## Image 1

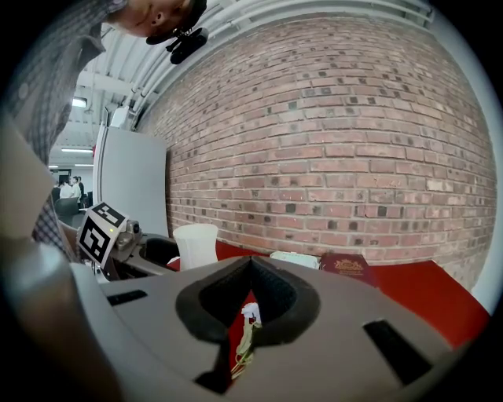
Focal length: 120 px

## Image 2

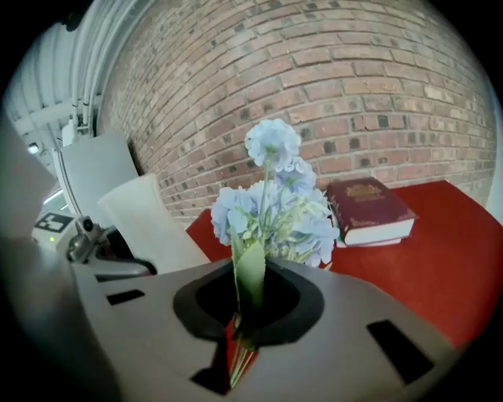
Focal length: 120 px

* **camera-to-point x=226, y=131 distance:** 408 millimetres
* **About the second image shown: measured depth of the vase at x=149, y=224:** 102 millimetres
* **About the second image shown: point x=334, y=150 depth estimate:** 314 millimetres
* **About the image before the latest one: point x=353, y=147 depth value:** 348 millimetres
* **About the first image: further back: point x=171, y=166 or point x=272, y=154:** point x=171, y=166
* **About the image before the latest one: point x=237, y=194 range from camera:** 607 millimetres
